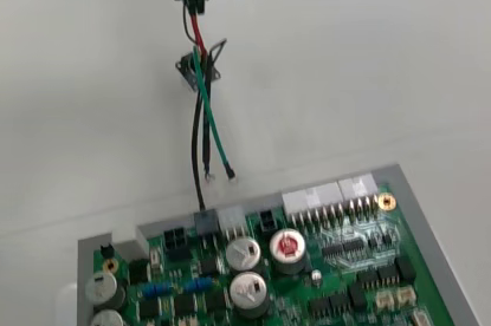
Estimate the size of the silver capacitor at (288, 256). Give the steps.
Real span ~ 2.2 cm
Endpoints: (288, 229), (288, 273)
Span in pixels = 273 - 229 = 44 px
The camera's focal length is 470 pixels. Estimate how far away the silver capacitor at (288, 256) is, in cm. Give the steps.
Distance = focal length * real span / span in pixels = 470 * 2.2 / 44 = 23.5 cm
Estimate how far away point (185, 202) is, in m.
0.46
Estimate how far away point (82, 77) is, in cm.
61.4
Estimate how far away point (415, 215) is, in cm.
23.9
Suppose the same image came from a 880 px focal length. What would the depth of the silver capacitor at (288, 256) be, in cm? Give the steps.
Distance = focal length * real span / span in pixels = 880 * 2.2 / 44 = 44.0 cm
